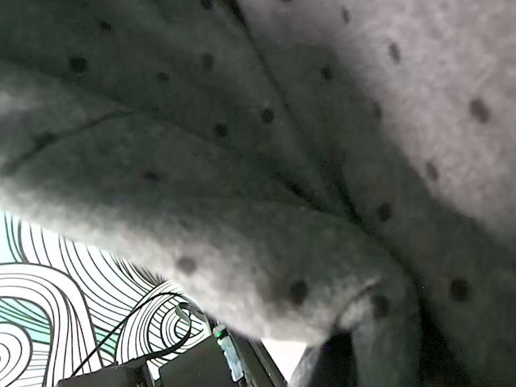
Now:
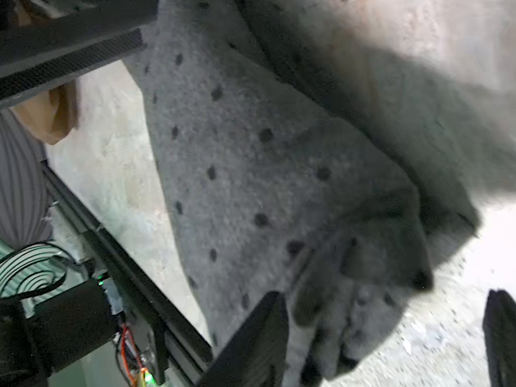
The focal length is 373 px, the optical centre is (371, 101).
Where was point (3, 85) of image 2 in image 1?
moved
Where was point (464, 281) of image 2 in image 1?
out of view
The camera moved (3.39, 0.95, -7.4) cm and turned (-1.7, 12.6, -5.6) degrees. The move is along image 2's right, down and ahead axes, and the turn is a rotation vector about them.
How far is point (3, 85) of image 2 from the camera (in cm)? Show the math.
Match in image 1: it moved, so can't triangulate
Depth by eye ~ 12.2 cm
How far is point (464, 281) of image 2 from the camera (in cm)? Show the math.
Match in image 1: out of view, so can't triangulate
Depth by eye ~ 11.9 cm
